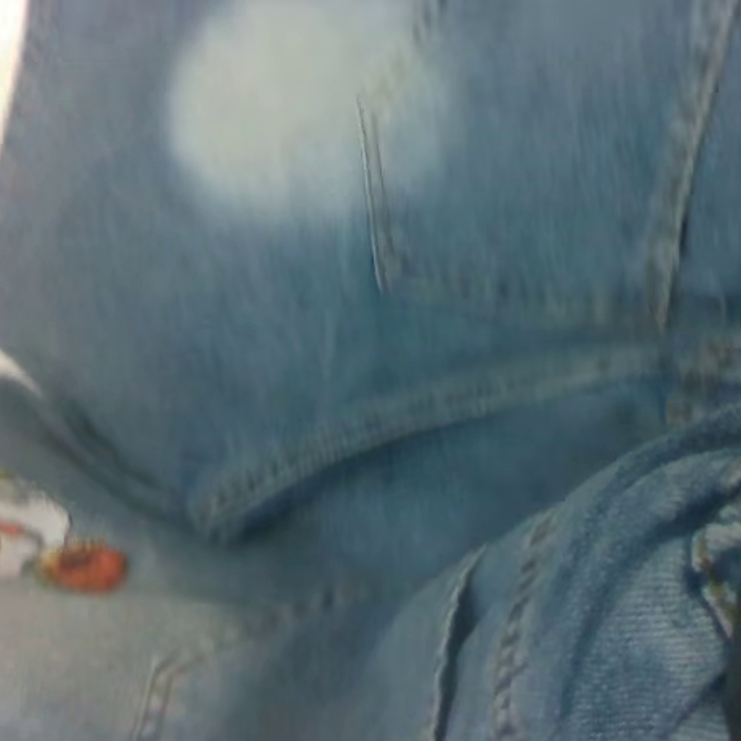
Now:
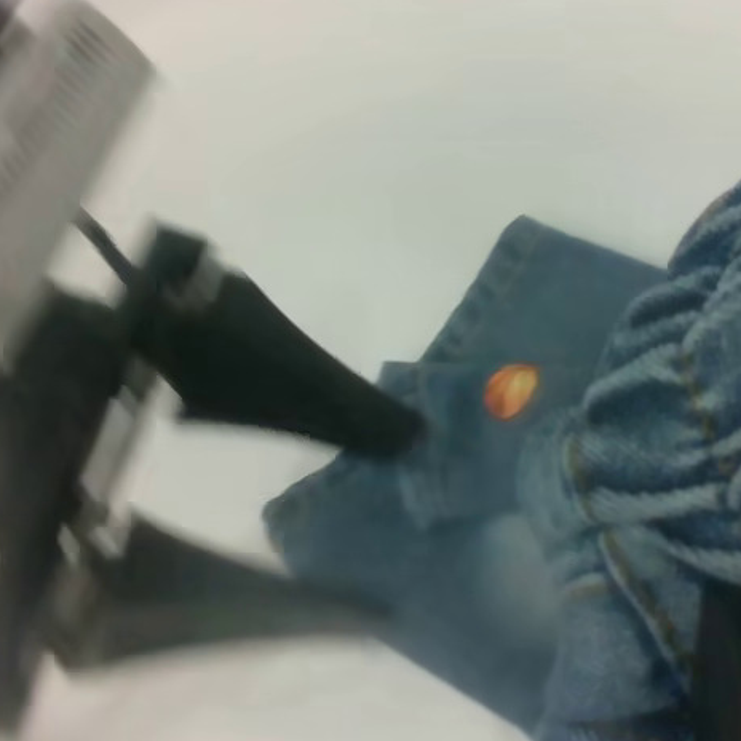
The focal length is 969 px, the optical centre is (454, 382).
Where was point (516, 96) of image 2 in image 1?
out of view
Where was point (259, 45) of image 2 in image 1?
out of view
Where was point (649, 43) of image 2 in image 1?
out of view
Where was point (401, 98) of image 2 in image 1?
out of view
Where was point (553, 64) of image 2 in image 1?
out of view
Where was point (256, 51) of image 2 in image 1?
out of view
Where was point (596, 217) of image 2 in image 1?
out of view
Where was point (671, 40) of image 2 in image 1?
out of view
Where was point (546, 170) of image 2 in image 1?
out of view
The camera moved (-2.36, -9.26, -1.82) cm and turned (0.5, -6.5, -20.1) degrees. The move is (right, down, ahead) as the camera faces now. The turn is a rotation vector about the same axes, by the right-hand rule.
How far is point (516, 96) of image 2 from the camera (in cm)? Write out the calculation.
Match in image 1: out of view, so can't triangulate
Depth by eye: about 44.9 cm
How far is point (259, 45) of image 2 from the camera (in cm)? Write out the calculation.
Match in image 1: out of view, so can't triangulate
Depth by eye: about 58.8 cm
